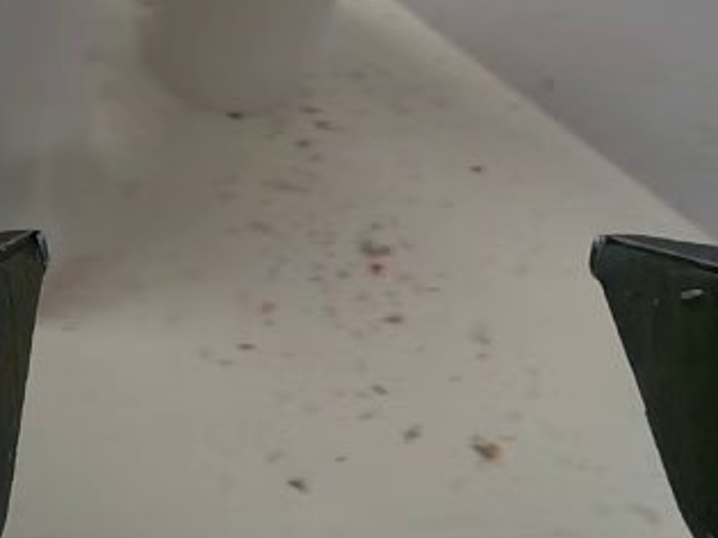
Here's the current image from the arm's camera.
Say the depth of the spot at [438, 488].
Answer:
The spot at [438, 488] sits about 34.2 cm away.
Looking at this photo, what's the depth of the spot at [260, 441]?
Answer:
Depth: 32.5 cm.
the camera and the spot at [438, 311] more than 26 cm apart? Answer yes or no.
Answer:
Yes
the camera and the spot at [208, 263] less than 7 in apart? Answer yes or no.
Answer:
No
